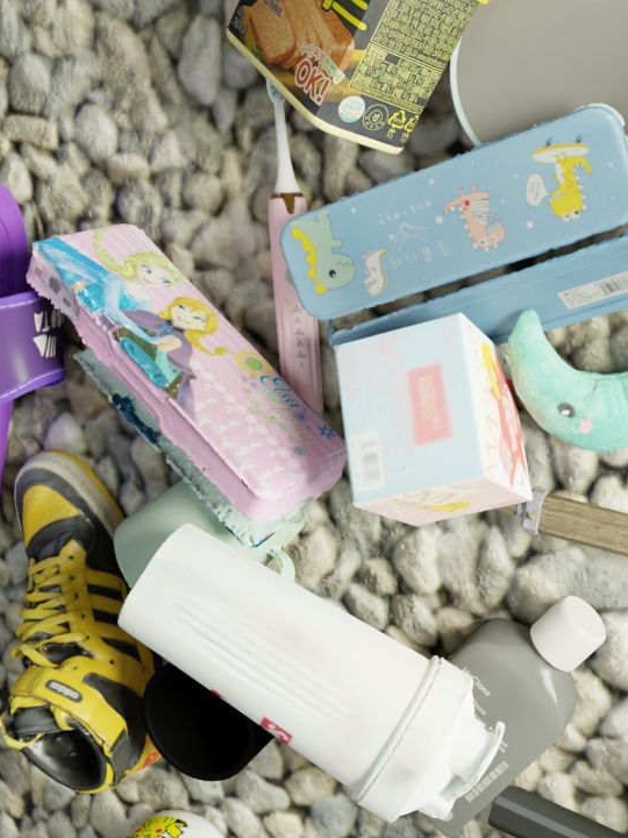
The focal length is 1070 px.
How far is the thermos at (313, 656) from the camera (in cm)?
62.4
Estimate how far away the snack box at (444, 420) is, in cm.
60.4
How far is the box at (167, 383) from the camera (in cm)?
66.4
